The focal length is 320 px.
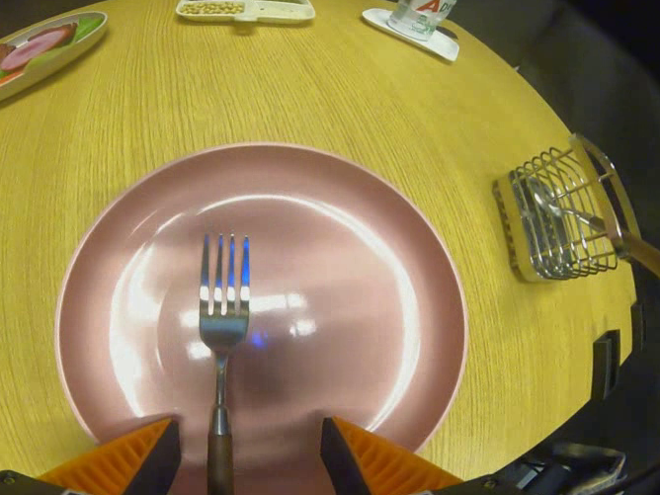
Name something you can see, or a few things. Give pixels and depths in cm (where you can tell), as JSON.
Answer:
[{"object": "pink plate", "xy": [371, 258], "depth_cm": 18.1}, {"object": "wire cutlery holder", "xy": [553, 218]}, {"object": "spoon", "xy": [608, 233]}]

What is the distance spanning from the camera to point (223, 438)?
114 millimetres

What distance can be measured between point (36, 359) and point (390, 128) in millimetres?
300

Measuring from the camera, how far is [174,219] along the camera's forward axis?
15.0 cm

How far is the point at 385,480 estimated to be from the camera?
0.079m

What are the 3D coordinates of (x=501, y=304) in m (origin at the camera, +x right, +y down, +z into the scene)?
(0.130, 0.041, 0.214)

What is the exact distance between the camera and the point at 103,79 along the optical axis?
0.615 ft

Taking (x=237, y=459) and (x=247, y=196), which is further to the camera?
(x=247, y=196)

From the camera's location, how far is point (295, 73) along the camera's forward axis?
24.1 centimetres

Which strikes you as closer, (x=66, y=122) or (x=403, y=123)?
(x=66, y=122)

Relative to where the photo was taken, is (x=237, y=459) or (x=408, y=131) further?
(x=408, y=131)

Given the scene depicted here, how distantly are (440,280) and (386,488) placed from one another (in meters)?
0.130

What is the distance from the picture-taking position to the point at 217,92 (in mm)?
209

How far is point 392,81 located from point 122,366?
341 millimetres

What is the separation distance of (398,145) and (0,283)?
0.292 m

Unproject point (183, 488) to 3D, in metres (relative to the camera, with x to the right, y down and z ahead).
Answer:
(-0.060, 0.124, 0.095)

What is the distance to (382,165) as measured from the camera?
0.224 meters

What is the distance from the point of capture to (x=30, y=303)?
0.118 meters
